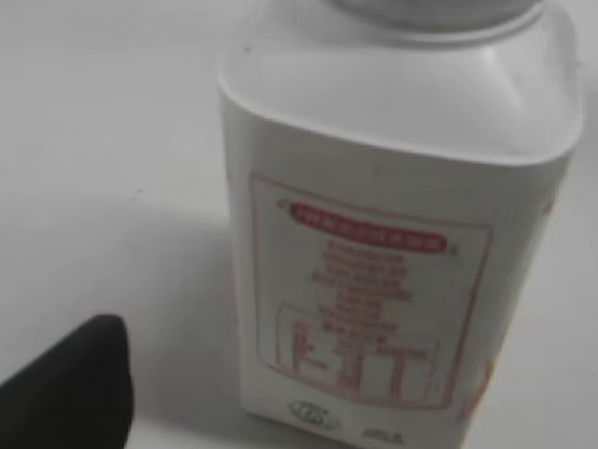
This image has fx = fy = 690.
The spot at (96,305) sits 19 cm from the camera.
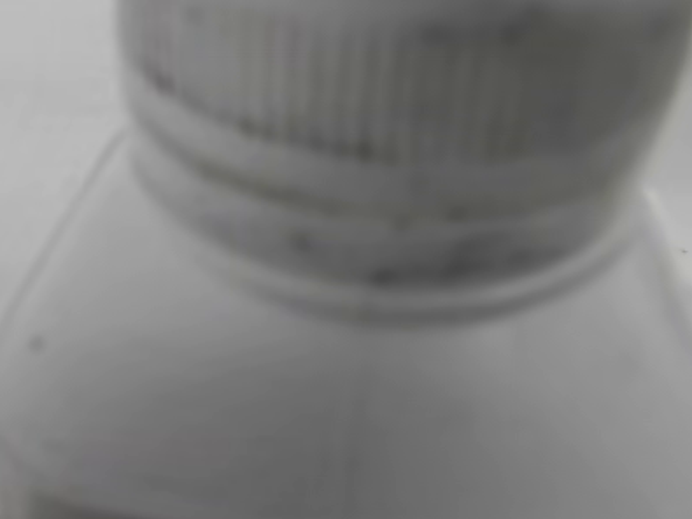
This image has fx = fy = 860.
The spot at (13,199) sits 19 cm from the camera.
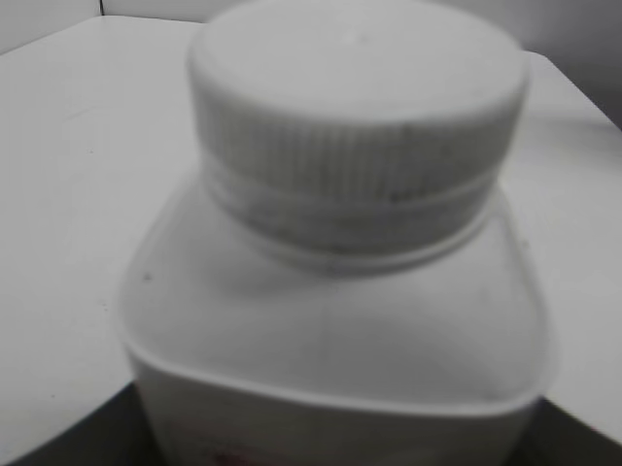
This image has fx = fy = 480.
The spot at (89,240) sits 21 cm from the camera.
